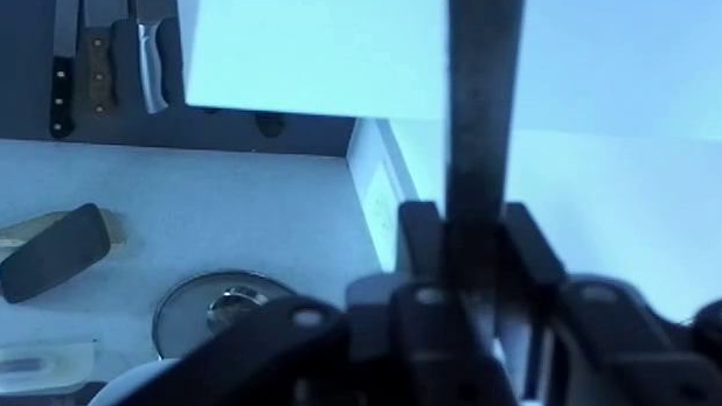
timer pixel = Timer not found.
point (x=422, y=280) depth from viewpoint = 13.3 cm.
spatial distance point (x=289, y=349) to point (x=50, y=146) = 98.6 cm.
